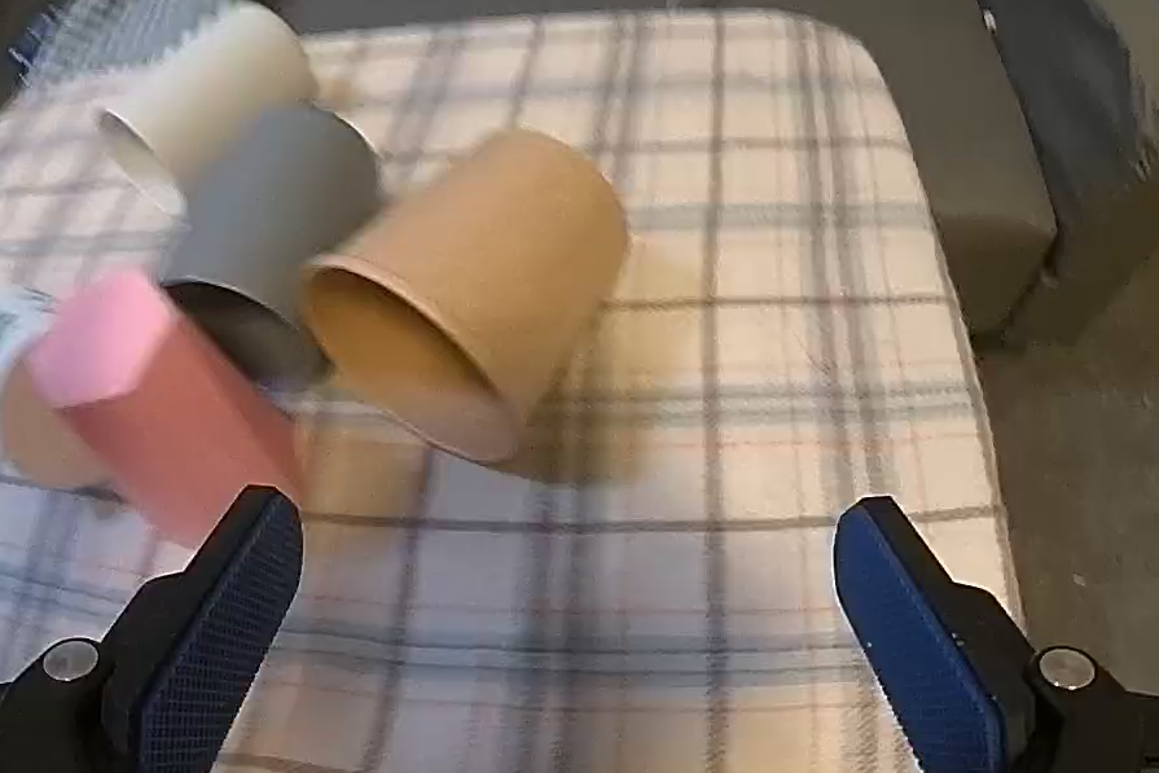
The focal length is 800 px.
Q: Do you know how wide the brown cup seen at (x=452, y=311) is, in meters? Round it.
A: 0.08 meters
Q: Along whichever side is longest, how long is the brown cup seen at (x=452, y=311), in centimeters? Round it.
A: 12 centimeters
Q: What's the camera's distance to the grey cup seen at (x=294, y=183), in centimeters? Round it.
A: 29 centimeters
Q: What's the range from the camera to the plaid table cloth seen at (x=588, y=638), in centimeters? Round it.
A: 23 centimeters
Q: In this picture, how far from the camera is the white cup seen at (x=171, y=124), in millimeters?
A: 335 millimeters
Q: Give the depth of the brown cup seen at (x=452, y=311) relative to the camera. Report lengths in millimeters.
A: 222 millimeters
